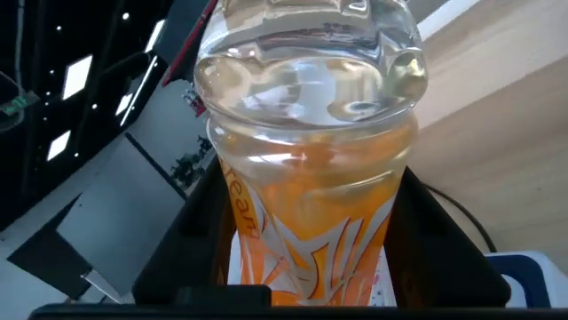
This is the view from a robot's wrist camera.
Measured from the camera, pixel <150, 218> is 74.7 centimetres away.
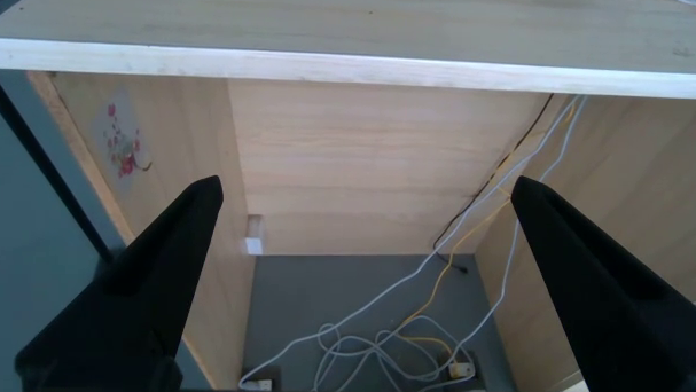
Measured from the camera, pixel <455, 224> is 121.0 centimetres away.
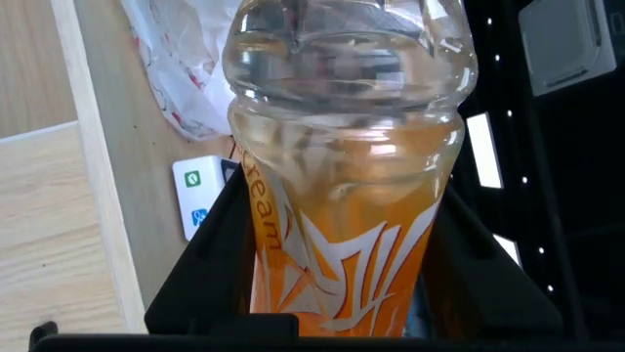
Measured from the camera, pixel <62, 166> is 24.7 centimetres away.
